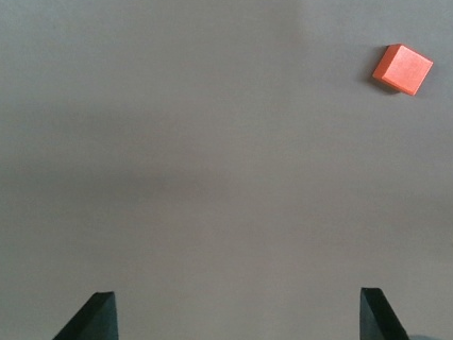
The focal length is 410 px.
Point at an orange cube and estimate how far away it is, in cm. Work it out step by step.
Pixel: (402, 68)
Edges: (381, 58), (424, 81)
Span in pixels = sqrt((424 - 381)^2 + (81 - 58)^2) = 49 px
Actual span ≈ 6.3 cm
Depth = focal length * actual span / span in pixels = 410 * 6.3 / 49 = 52.7 cm
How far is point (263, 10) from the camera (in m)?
0.542
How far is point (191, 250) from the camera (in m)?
0.611
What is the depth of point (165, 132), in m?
0.573
